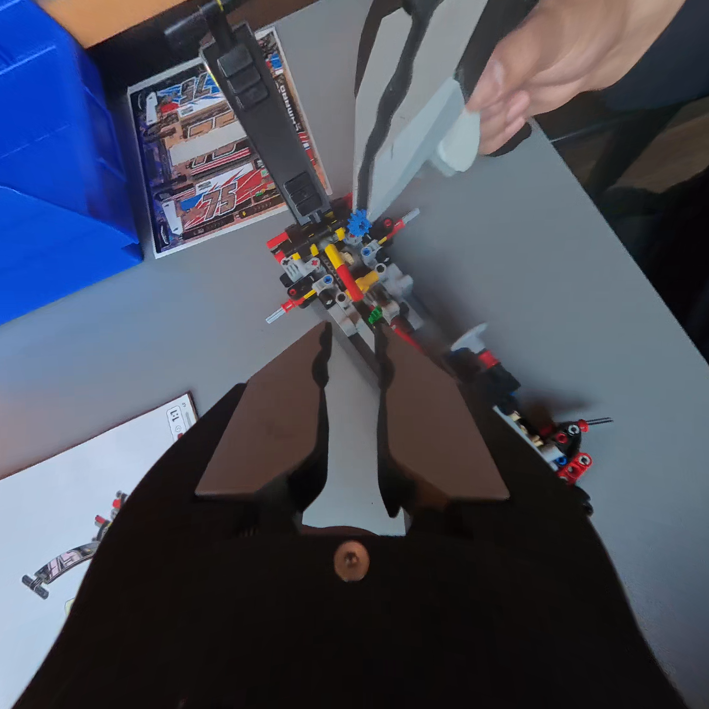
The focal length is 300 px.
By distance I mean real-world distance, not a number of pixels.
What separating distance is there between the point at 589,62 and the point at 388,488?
0.784 ft

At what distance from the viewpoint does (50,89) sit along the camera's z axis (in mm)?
273

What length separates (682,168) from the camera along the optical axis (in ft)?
2.977

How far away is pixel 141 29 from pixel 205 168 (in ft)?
0.522

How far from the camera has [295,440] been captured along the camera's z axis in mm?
76

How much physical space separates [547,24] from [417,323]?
15.4 centimetres

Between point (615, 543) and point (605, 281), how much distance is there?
16.3 cm

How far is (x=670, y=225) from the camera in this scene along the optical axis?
0.266 metres

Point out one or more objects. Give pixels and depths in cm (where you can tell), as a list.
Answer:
- open instruction booklet (76, 518): 21.5 cm
- multicoloured brick-built chassis (337, 276): 19.7 cm
- blue gear (358, 223): 16.4 cm
- model (544, 437)
- shiny sticker sheet (215, 161): 26.8 cm
- grey table (518, 268): 21.2 cm

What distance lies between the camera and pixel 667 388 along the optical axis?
0.184 m

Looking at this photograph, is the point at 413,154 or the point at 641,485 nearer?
the point at 413,154

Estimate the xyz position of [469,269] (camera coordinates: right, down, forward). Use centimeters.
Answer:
(8.3, -6.2, 21.6)

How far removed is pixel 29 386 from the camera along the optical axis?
24.6 cm

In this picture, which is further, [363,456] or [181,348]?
[181,348]

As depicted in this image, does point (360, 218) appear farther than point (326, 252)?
No

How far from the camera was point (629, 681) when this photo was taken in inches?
1.58

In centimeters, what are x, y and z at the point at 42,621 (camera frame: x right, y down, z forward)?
(-21.3, 18.3, 20.4)

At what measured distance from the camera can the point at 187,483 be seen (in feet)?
0.215
